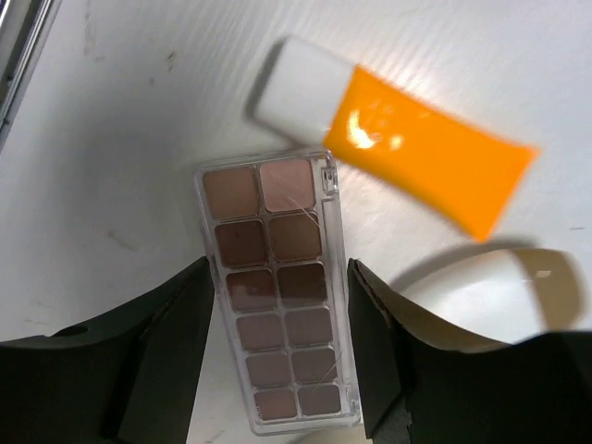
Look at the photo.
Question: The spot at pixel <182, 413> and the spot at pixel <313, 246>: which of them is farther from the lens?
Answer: The spot at pixel <313, 246>.

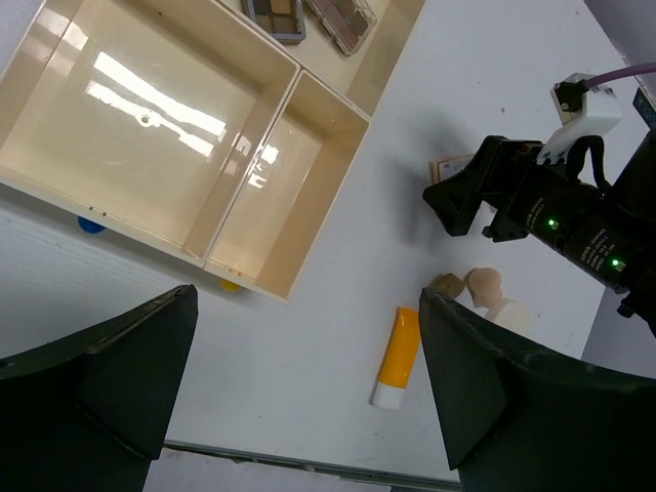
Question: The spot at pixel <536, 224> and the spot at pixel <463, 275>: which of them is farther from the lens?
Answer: The spot at pixel <463, 275>.

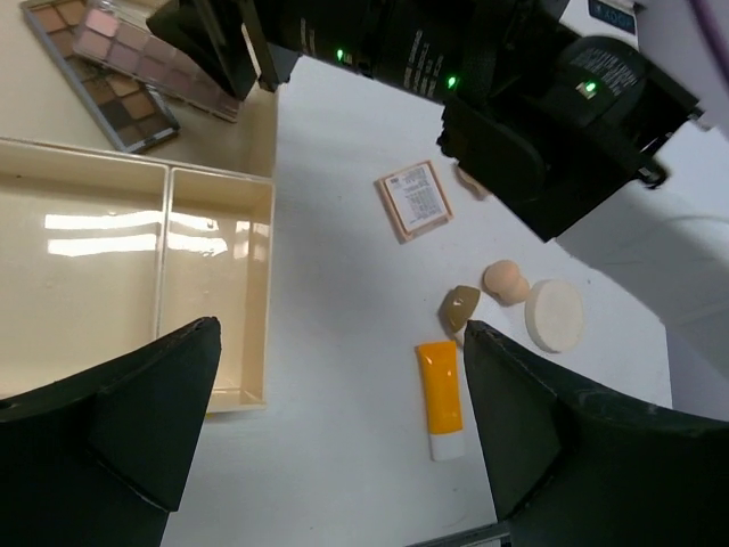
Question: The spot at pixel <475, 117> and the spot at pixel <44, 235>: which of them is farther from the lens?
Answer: The spot at pixel <44, 235>.

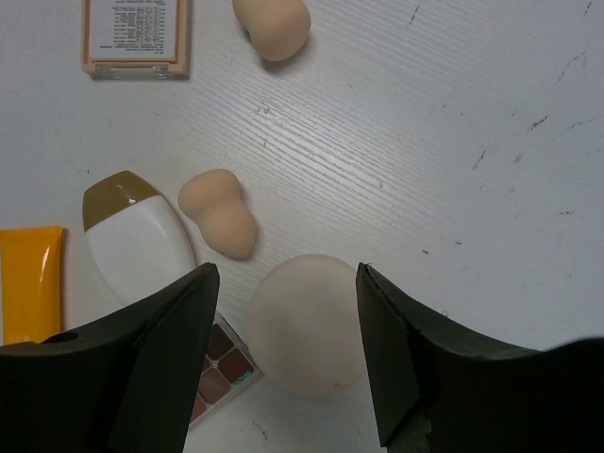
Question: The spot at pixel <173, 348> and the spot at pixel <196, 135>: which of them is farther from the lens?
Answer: The spot at pixel <196, 135>.

